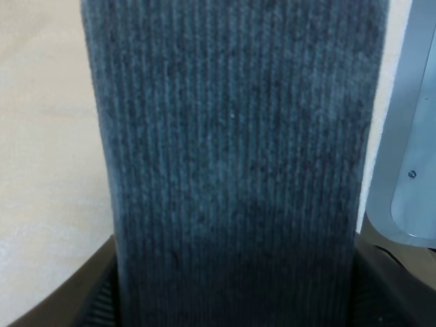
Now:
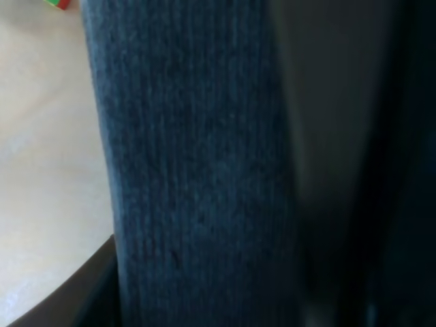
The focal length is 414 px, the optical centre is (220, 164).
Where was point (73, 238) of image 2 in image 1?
[62, 185]
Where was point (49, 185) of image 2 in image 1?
[33, 132]
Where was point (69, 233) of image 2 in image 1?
[57, 181]
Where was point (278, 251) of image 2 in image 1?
moved
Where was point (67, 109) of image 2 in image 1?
[47, 50]
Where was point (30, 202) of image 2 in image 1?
[15, 150]
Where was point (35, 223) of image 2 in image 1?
[22, 171]
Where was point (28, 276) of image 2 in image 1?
[19, 225]
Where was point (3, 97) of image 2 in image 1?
out of view
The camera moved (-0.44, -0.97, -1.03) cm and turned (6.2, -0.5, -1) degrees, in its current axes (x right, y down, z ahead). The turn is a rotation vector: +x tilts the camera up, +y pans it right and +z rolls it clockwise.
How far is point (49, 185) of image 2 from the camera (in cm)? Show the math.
Match in image 1: (33, 132)
Lens distortion: small
Corrected for the turn = (33, 132) rotated by (-6.2, 0.5, 1) degrees = (38, 174)
Parallax in x = 38 - 49 = -11 px
Pixels from centre = 38 - 220 = -182 px
Depth = (focal length * move right - pixels from centre * move ahead) / parallax = (414 * (-0.44) - (-182) * (-1.03)) / (-11) = (-182.16 - 187.46) / (-11) = -369.62 / (-11) = 33.6 cm
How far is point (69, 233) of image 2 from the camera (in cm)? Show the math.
Match in image 1: (57, 181)
Lens distortion: small
Corrected for the turn = (57, 181) rotated by (-6.2, 0.5, 1) degrees = (59, 223)
Parallax in x = 59 - 69 = -10 px
Pixels from centre = 59 - 220 = -161 px
Depth = (focal length * move right - pixels from centre * move ahead) / parallax = (414 * (-0.44) - (-161) * (-1.03)) / (-10) = (-182.16 - 165.83) / (-10) = -347.99 / (-10) = 34.8 cm
